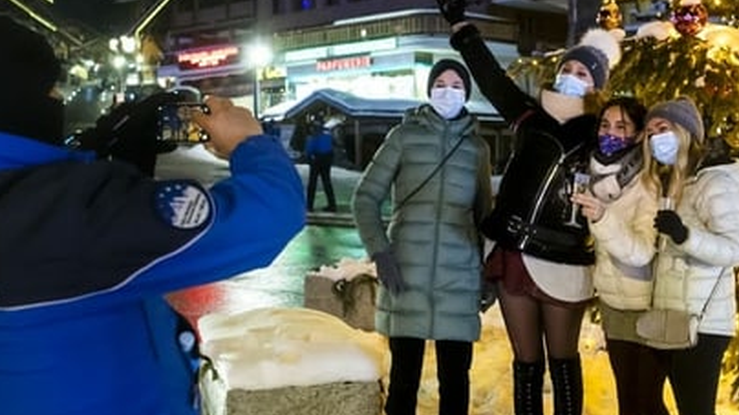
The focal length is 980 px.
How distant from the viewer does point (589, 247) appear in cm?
468

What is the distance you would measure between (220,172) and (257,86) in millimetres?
12760

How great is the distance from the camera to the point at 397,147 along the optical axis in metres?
4.78

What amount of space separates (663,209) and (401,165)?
1.29 meters

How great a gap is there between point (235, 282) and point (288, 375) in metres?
8.10

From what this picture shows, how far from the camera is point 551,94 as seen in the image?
4.81m

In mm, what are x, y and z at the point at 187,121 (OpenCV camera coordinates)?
(-437, -206, 2357)

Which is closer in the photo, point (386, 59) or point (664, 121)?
point (664, 121)

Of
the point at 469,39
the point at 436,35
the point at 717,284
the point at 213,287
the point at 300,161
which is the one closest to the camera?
the point at 717,284

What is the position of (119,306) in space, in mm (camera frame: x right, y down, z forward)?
(-517, 205, 2026)

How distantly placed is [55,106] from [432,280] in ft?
9.09

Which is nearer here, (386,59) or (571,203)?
(571,203)

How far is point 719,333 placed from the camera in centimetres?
418

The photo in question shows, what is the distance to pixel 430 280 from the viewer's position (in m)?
4.69

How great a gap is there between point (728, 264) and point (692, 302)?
227 millimetres

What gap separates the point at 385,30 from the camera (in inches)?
1604

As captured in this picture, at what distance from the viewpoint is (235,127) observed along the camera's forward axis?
2.19m

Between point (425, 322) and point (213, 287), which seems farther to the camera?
point (213, 287)

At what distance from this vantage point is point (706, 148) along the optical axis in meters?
4.40

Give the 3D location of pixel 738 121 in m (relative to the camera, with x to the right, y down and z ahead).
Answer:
(2.06, -0.48, 5.42)

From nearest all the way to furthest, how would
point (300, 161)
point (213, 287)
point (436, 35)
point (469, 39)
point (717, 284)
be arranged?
point (717, 284) < point (469, 39) < point (213, 287) < point (300, 161) < point (436, 35)

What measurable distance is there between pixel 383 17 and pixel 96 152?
3909cm

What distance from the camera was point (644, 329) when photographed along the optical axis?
4277mm
